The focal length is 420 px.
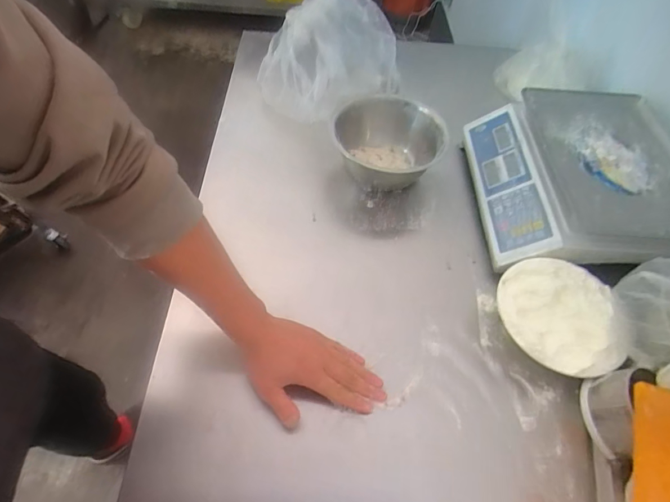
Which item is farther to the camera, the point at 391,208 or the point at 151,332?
the point at 151,332

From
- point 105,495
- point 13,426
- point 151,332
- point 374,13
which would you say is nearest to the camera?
point 13,426

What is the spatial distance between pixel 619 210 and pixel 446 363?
331 millimetres

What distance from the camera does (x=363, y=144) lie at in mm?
815

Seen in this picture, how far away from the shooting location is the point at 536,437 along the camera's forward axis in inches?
20.87

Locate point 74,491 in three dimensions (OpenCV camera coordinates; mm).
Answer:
(-716, 658, 1159)

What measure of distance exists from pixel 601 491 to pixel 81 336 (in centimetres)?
154.3

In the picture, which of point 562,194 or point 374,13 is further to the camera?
point 374,13

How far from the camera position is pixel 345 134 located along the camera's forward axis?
800mm

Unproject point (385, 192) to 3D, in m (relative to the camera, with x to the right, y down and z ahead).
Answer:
(0.090, -0.106, 0.752)

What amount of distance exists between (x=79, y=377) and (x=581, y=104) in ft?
3.418

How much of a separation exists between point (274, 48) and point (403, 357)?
778 mm

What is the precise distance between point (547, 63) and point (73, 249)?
5.418 ft

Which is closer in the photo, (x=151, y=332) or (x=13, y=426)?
(x=13, y=426)

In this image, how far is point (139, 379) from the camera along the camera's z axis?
55.65 inches

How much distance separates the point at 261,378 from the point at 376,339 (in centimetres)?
16.8

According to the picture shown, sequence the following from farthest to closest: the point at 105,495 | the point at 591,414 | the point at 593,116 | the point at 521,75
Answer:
the point at 105,495 > the point at 521,75 > the point at 593,116 > the point at 591,414

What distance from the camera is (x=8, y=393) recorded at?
1.867 feet

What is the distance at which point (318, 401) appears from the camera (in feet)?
1.766

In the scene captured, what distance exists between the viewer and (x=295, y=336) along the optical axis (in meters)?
0.547

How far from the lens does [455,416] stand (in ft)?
1.754

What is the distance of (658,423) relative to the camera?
0.440 meters

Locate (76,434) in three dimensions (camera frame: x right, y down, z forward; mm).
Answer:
(-531, 378, 868)
